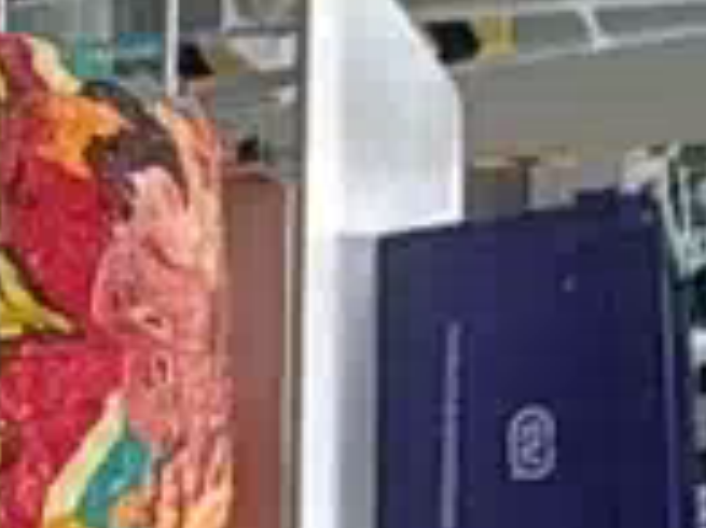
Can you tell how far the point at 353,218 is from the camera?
approx. 4.3 feet

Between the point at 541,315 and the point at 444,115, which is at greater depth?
the point at 444,115

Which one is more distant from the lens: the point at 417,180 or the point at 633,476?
the point at 417,180

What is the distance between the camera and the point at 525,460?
approx. 4.0 feet

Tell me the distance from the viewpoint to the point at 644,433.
approx. 3.9 feet

